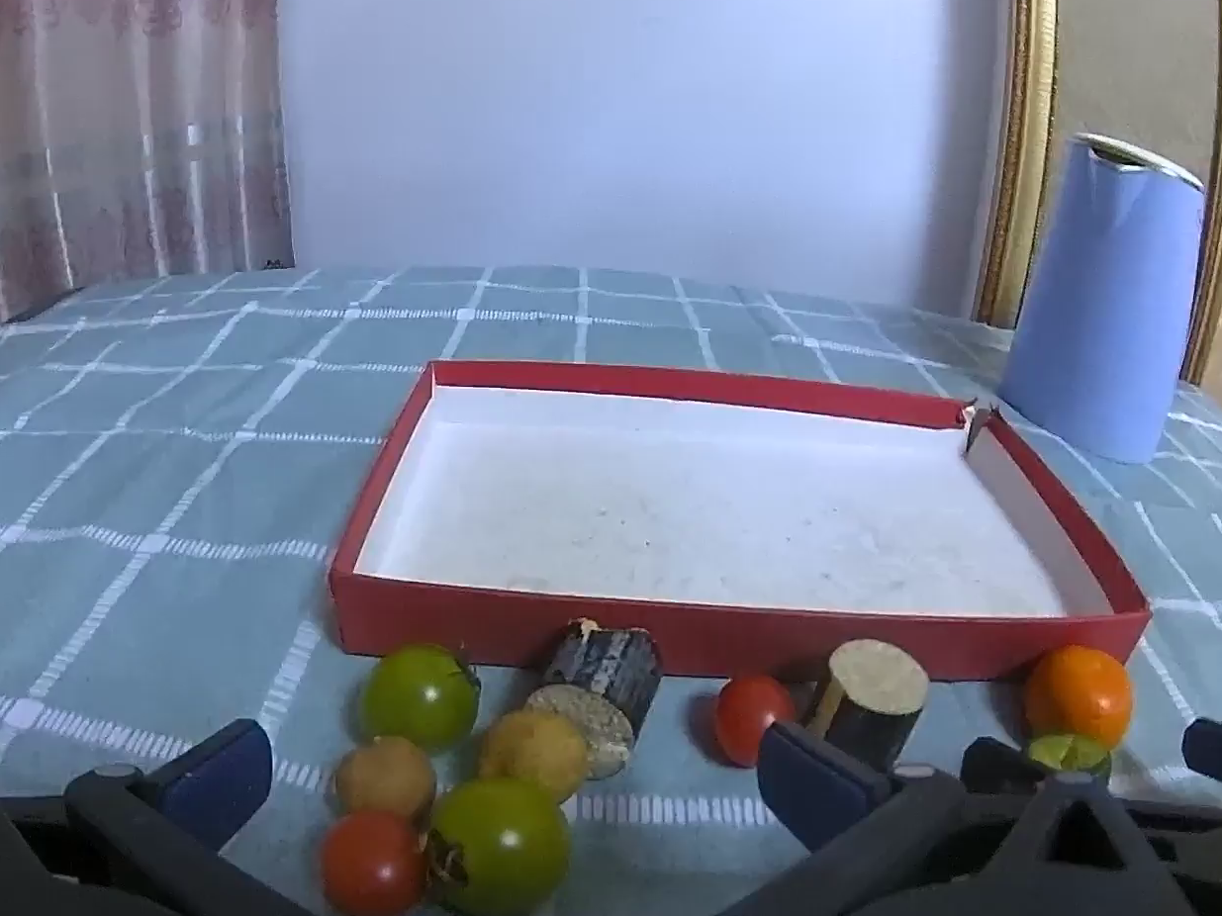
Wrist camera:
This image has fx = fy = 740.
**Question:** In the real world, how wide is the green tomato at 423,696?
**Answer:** I'd estimate 0.032 meters.

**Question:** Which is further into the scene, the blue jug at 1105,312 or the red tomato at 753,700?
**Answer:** My answer is the blue jug.

